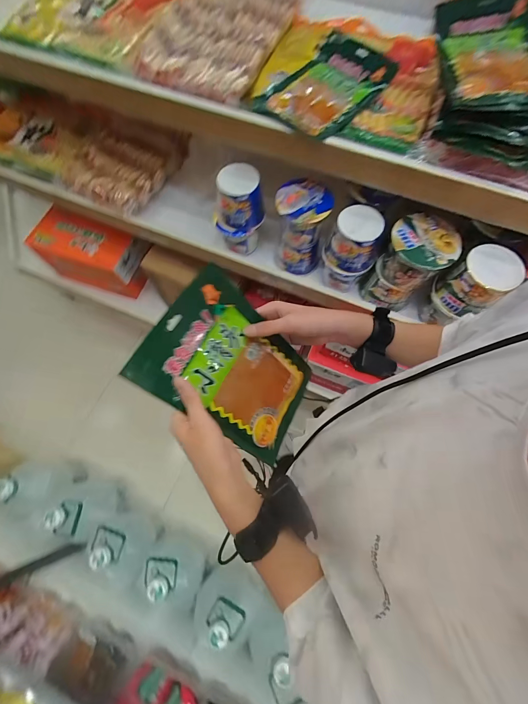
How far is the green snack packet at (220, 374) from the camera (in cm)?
42.6
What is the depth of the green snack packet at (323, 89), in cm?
61.1
